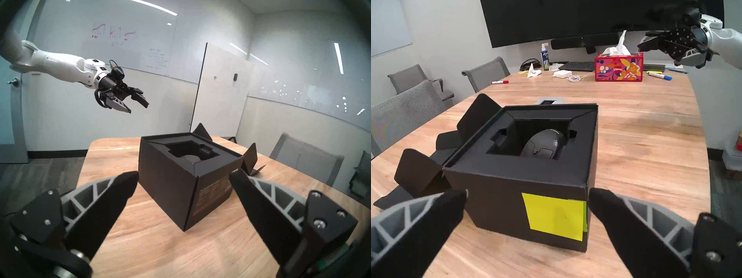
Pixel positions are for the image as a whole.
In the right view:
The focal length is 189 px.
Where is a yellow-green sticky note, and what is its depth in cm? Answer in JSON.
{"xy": [553, 216], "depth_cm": 24.0}
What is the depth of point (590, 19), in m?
1.124
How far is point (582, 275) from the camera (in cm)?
25.3
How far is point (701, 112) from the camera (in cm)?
115.0
